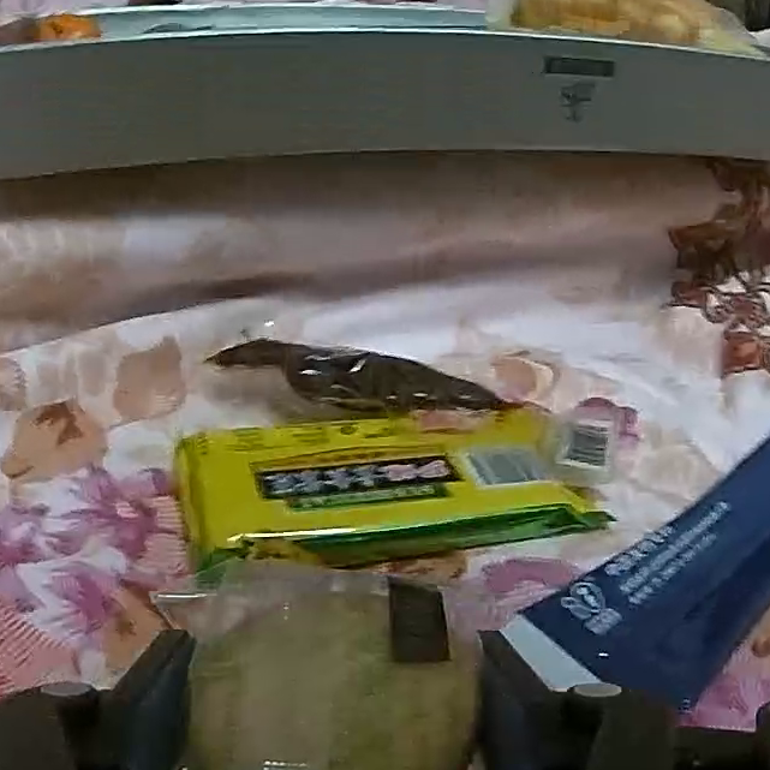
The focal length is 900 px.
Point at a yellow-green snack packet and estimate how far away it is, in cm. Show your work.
Location: (383, 495)
Edges: (180, 509), (582, 467)
Span in pixels = sqrt((582 - 180)^2 + (509 - 467)^2) = 404 px
Real span ≈ 11.1 cm
Distance from the camera = focal length * real span / span in pixels = 900 * 11.1 / 404 = 24.7 cm
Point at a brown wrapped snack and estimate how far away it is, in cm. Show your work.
Location: (365, 381)
Edges: (213, 365), (506, 400)
Span in pixels = sqrt((506 - 213)^2 + (400 - 365)^2) = 295 px
Real span ≈ 9.0 cm
Distance from the camera = focal length * real span / span in pixels = 900 * 9.0 / 295 = 27.5 cm
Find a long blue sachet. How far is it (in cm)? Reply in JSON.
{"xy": [708, 561], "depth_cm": 21.8}
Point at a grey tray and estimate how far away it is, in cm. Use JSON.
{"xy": [419, 111], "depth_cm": 24.8}
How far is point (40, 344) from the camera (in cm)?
26.9
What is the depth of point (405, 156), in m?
0.282
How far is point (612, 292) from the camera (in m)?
0.353
